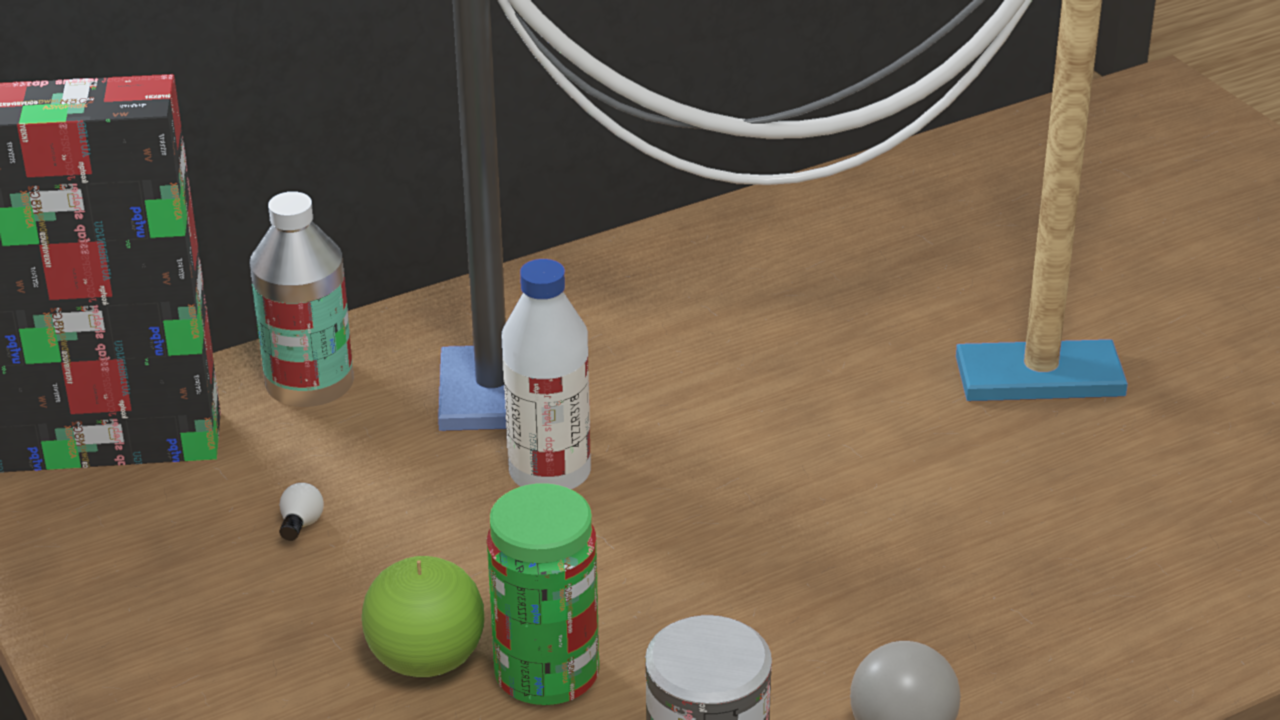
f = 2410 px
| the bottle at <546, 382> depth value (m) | 1.65 |
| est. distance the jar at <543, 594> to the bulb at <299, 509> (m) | 0.26 |
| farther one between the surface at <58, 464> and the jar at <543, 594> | surface at <58, 464> |
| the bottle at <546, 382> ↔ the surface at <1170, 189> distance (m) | 0.65 |
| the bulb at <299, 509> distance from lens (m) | 1.66 |
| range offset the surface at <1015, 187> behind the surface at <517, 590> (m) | 0.56 |
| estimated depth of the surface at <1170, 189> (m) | 2.02 |
